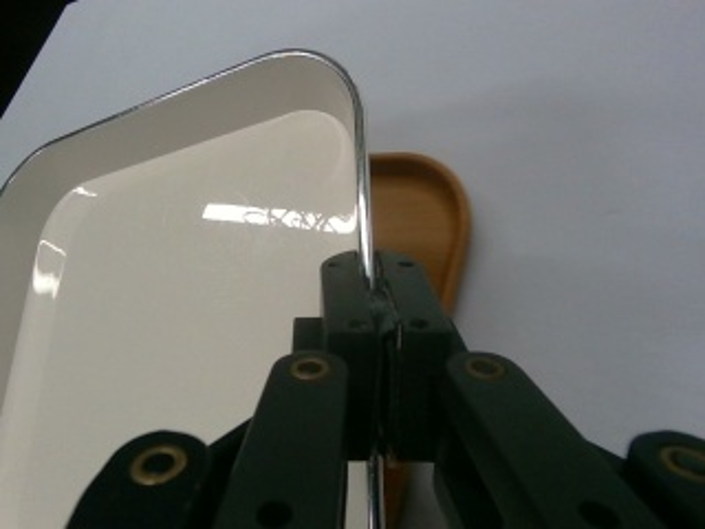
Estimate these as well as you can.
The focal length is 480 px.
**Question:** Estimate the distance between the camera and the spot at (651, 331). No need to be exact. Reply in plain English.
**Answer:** That's 14 centimeters.

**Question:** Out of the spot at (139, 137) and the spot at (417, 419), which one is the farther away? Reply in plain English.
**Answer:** Farther: the spot at (139, 137)

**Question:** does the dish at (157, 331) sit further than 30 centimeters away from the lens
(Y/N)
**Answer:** N.

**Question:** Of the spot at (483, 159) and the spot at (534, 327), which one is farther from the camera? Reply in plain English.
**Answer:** The spot at (483, 159) is more distant.

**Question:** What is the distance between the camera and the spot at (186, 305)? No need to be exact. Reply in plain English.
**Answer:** The spot at (186, 305) sits about 17 centimeters away.

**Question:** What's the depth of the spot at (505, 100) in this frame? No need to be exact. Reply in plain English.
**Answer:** Approximately 19 centimeters.

